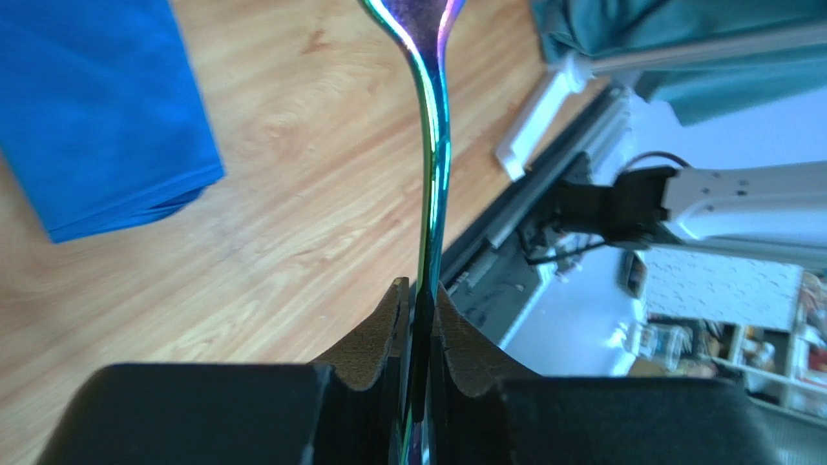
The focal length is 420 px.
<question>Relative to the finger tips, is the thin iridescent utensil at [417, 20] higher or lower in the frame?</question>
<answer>The thin iridescent utensil at [417, 20] is higher in the frame.</answer>
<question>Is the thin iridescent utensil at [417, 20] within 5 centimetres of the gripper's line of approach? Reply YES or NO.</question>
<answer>NO.</answer>
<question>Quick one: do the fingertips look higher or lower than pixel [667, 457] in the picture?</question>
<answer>The fingertips are higher in the picture.</answer>
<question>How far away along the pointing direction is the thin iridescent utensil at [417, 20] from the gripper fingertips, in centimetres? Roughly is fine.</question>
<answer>~1 centimetre.</answer>
